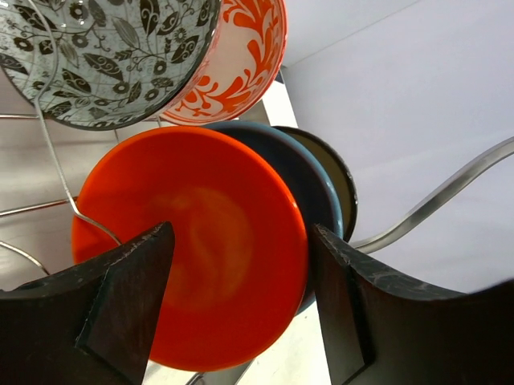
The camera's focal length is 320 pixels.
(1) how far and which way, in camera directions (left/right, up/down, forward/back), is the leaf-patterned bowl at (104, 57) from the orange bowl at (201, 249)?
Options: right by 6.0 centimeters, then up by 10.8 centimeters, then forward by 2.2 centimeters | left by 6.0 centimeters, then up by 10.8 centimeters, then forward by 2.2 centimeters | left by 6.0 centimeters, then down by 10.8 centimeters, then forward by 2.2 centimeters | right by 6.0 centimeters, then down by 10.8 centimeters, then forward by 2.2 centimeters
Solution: left by 6.0 centimeters, then up by 10.8 centimeters, then forward by 2.2 centimeters
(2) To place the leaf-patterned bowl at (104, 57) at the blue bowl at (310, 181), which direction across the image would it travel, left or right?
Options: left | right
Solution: right
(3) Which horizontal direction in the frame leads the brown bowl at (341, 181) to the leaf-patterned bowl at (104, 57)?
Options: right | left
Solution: left
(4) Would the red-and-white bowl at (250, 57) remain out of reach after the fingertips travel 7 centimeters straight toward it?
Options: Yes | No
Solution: Yes
